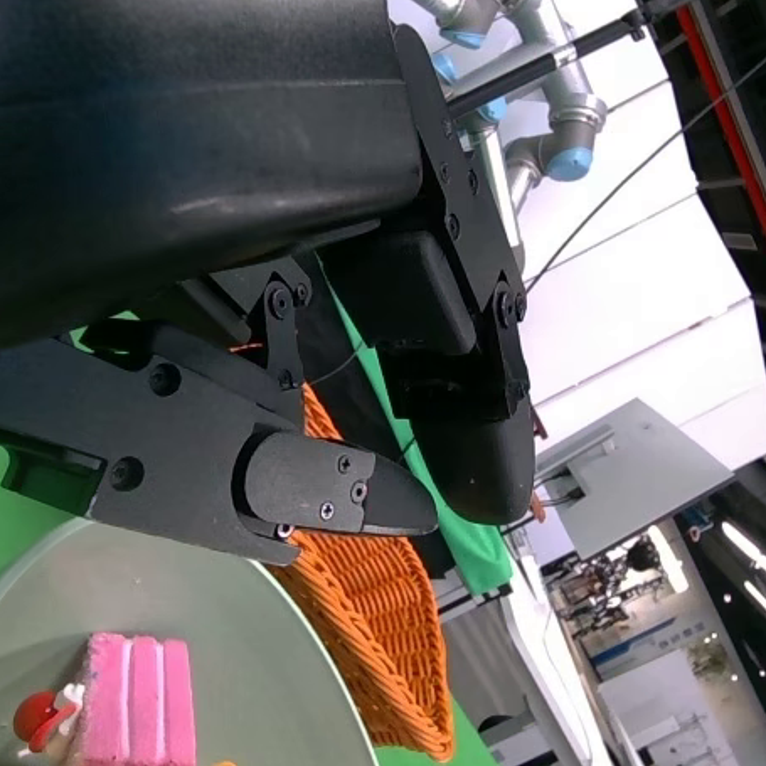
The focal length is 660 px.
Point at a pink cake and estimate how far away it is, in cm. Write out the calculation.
Pixel: (135, 719)
Edge pixels: (83, 706), (192, 706)
Size in the image = 192 - 83 = 109 px
Real size ~ 3.2 cm
Distance = focal length * real size / size in the image = 660 * 3.2 / 109 = 19.4 cm
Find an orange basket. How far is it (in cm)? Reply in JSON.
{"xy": [364, 593], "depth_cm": 50.3}
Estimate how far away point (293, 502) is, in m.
0.116
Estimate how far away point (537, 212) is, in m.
1.810
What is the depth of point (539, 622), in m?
1.418
